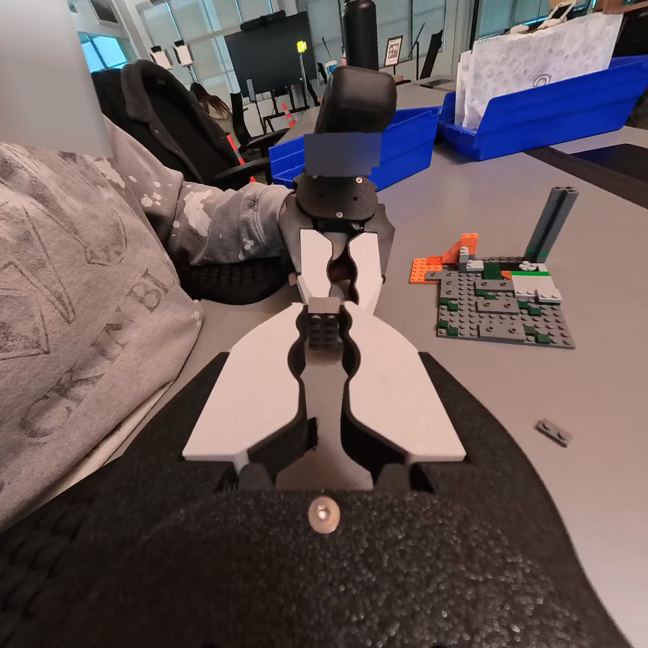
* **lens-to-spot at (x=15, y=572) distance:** 15.4 centimeters
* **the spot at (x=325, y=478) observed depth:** 17.6 centimeters
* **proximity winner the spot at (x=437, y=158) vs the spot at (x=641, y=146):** the spot at (x=641, y=146)
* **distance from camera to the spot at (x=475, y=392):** 19.9 centimeters
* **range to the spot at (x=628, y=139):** 48.3 centimeters
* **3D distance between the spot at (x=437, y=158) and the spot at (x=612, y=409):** 63.5 centimeters
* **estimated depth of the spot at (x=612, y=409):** 17.1 centimeters
